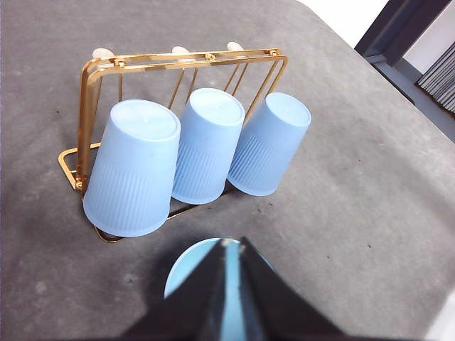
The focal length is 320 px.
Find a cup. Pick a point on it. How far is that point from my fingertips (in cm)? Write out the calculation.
Where the fingertips would meet: pixel (235, 248), depth ≈ 12.3 cm
Cup: pixel (126, 198), depth ≈ 28.3 cm
Forward = object depth - fingertip depth = 28.3 - 12.3 = 16.0 cm
Right of the fingertips ≈ -9.4 cm
Down from the fingertips ≈ -0.5 cm
Distance = sqrt(forward^2 + right^2 + down^2) = sqrt(16.0^2 + (-9.4)^2 + (-0.5)^2) = 18.6 cm
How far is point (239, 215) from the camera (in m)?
0.435
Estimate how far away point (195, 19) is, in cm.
71.6
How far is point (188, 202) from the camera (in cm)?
36.4
